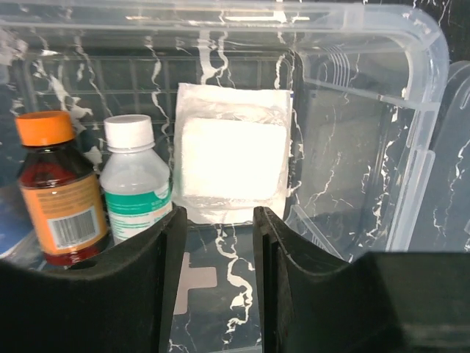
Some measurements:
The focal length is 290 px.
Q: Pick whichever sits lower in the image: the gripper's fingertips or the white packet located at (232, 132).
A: the gripper's fingertips
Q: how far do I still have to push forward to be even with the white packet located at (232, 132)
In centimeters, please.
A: approximately 7.4 cm
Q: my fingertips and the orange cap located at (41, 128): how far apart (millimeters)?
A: approximately 116 mm
